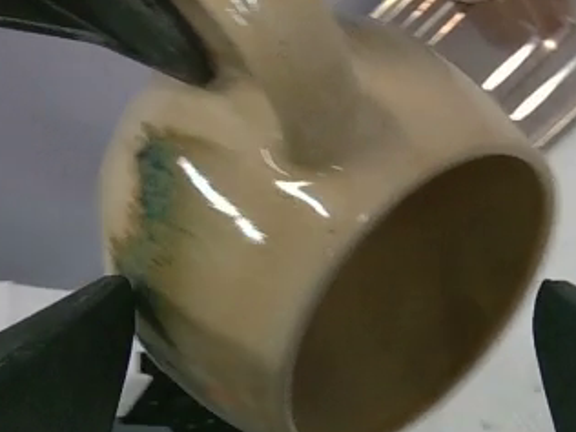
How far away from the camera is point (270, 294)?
0.439 feet

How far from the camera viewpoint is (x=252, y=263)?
13.6 cm

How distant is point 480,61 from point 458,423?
0.954ft

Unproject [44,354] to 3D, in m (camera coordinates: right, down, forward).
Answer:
(-0.035, 0.020, 0.108)

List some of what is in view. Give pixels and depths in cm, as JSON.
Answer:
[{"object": "mug", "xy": [248, 250], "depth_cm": 13.6}]

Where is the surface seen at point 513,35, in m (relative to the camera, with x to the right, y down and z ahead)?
(0.182, -0.146, 0.564)

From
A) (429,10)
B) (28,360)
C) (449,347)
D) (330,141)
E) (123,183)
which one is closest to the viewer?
(28,360)

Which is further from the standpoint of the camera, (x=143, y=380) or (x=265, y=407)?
(x=143, y=380)

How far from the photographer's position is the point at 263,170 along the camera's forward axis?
0.134 m

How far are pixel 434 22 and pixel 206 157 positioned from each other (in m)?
0.534

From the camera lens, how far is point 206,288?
0.143 m

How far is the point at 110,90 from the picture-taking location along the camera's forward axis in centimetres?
67.3

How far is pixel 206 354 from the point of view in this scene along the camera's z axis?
14.6 cm

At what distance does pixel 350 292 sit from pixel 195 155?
70 mm

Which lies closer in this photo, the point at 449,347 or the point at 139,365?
the point at 449,347

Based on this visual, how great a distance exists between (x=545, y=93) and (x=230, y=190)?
43.9cm

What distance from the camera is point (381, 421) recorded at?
0.578ft

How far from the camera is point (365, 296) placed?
0.636ft
